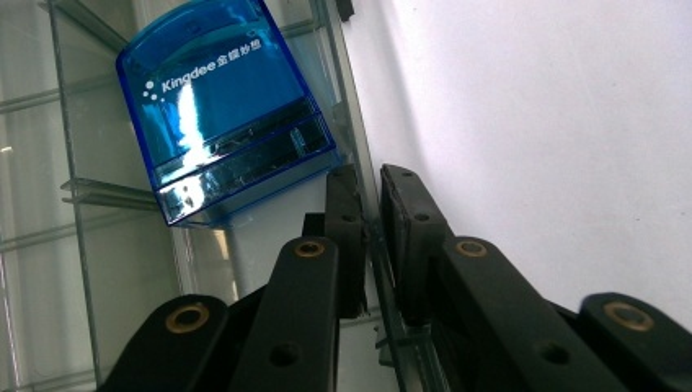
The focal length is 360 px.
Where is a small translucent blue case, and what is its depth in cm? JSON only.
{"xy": [234, 138], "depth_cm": 9.4}
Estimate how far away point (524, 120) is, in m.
0.111
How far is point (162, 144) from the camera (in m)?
0.096
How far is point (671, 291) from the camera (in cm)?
10.1
